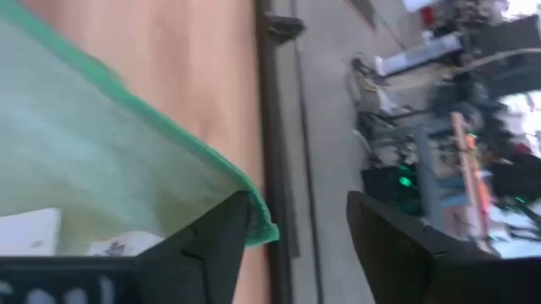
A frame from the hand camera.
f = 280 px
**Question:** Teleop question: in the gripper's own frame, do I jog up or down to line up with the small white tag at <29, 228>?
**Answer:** Move the gripper down.

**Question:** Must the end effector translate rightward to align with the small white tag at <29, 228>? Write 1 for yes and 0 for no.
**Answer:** 0

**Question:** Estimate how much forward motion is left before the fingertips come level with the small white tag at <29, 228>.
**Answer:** 0.032 m or so.

